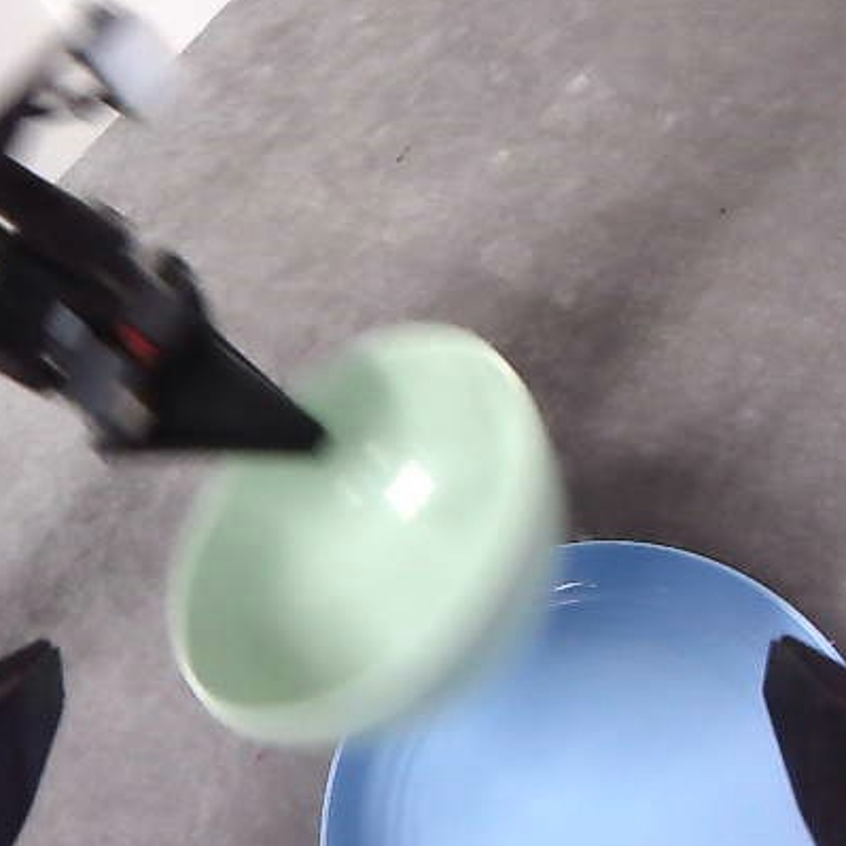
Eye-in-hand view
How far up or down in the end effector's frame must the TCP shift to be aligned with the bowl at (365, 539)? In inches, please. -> 3.5 inches down.
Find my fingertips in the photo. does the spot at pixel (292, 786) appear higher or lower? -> Lower.
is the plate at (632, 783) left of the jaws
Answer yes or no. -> No.
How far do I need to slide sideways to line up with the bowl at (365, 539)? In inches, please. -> 0.7 inches left.
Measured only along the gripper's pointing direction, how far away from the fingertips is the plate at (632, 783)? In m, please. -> 0.174 meters.
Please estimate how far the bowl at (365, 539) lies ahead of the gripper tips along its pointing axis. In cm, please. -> 21.2 centimeters.
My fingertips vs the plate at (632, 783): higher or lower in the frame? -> Higher.
